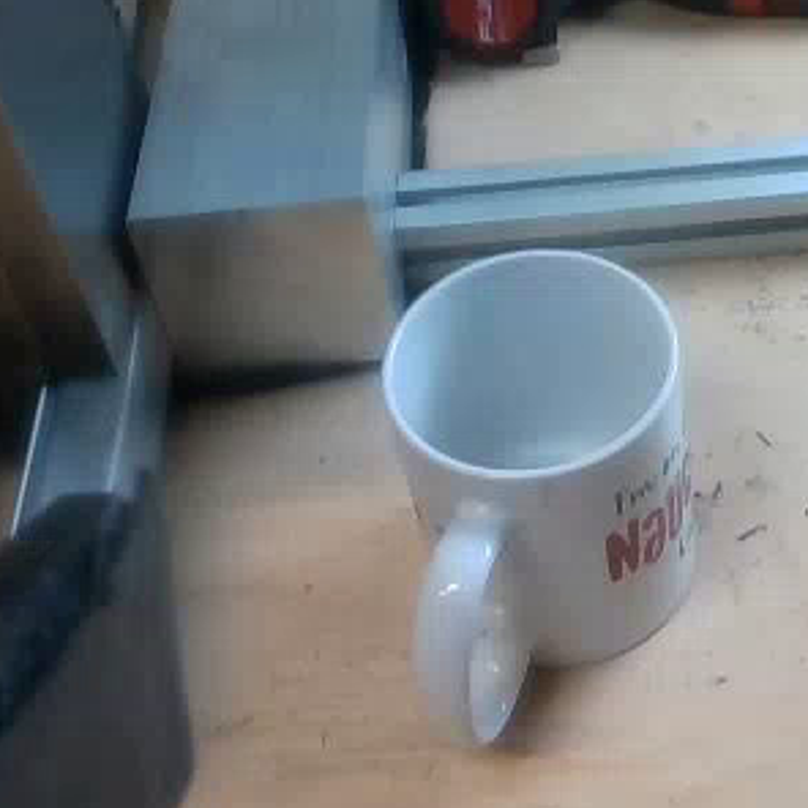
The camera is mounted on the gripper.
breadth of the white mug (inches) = 3
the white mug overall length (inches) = 5
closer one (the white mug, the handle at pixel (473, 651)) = handle
